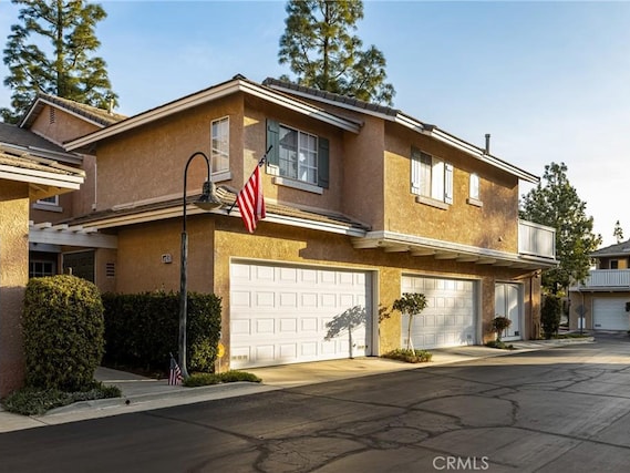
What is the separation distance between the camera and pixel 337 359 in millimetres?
15365

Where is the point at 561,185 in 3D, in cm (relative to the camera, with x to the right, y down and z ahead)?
(1441, -298, 3434)

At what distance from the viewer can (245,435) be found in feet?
24.0

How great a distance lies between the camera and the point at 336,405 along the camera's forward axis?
30.6 feet

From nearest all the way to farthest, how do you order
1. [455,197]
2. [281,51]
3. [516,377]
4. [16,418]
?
[16,418] → [516,377] → [455,197] → [281,51]

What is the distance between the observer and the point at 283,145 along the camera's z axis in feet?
48.4

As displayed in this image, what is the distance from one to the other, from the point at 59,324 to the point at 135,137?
8764mm

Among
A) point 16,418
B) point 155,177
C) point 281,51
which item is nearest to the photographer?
point 16,418

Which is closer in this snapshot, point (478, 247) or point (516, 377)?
point (516, 377)

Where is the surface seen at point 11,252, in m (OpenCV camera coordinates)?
(-4.89, 0.25, 9.41)

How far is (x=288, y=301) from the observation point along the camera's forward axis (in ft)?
46.4

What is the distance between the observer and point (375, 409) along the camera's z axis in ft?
29.7

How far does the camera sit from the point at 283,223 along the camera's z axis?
13330 mm

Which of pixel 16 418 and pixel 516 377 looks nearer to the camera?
pixel 16 418

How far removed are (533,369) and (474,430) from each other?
748 cm

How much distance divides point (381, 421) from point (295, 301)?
6352 millimetres

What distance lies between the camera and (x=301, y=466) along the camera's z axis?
607cm

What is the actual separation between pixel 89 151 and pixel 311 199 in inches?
314

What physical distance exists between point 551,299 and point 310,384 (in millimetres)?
17868

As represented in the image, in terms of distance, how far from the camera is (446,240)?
1835cm

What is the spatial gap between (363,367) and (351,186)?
5.03 m

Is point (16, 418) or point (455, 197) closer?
point (16, 418)

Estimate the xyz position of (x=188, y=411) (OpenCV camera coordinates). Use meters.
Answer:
(-1.90, 2.63, 8.81)
